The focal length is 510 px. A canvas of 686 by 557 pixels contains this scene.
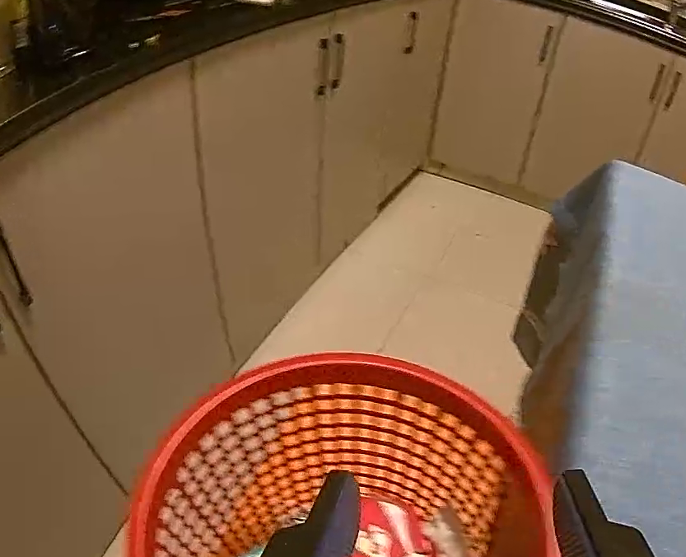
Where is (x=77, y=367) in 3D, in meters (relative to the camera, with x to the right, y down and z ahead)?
(-0.410, 0.115, 0.686)

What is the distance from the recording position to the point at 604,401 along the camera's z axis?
0.26 m

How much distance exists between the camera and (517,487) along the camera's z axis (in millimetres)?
227

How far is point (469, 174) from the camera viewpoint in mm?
1858

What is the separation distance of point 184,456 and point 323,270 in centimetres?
121.5

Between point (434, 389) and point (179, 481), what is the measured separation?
0.485 ft

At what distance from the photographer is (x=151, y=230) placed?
762 millimetres

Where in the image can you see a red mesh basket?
(230, 455)

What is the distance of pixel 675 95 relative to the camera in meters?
1.27

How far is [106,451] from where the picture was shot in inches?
31.14

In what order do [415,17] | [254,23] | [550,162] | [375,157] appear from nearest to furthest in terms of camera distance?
1. [254,23]
2. [415,17]
3. [375,157]
4. [550,162]

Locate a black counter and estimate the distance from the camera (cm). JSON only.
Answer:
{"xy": [147, 51], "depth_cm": 59.8}

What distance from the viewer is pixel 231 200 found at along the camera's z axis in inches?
36.82

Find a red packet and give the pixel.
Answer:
(390, 549)

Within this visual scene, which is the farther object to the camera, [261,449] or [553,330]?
[553,330]

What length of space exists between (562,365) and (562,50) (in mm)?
1440

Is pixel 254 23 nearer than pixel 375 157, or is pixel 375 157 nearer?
pixel 254 23

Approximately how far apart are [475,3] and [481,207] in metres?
0.73

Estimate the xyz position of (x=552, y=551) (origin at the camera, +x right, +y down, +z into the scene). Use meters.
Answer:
(0.089, 0.121, 0.187)

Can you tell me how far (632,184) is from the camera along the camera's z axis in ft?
1.59
